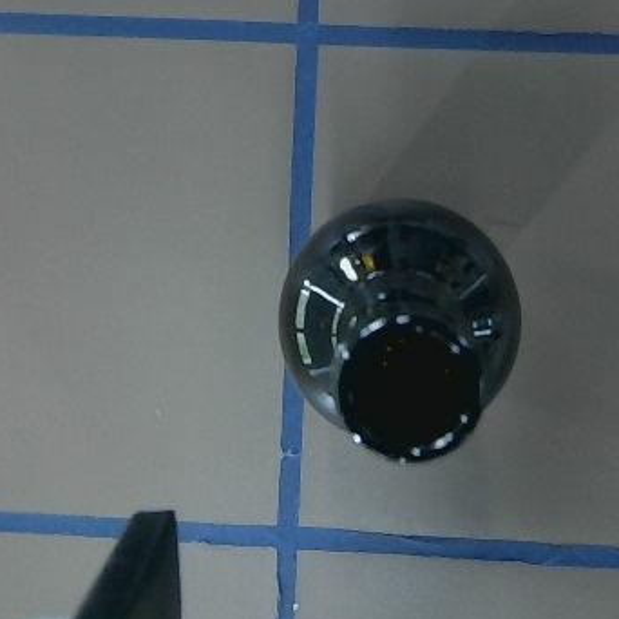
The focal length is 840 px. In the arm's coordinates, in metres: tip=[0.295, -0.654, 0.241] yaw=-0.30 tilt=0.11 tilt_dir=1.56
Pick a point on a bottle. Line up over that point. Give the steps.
Bottle: at (400, 350)
Where the gripper would land: (405, 346)
Offset right in the image ≈ -0.005 m
Offset up in the image ≈ 0.036 m
Image right, in the arm's axes = (cos(yaw), sin(yaw)) = (cos(-0.30), sin(-0.30)) = (0.955, -0.296)
Image up, in the arm's axes = (-sin(yaw), cos(yaw)) = (0.296, 0.955)
Move = offset right * image right + offset up * image up = -0.005 * (0.955, -0.296) + 0.036 * (0.296, 0.955) = (0.006, 0.036) m
Goal = tip + move = (0.295, -0.654) + (0.006, 0.036) = (0.301, -0.618) m
Distance to move = sqrt(0.006^2 + 0.036^2) = 0.036 m
Lined up already (within 0.02 m)? 0.036 >= 0.02, so no
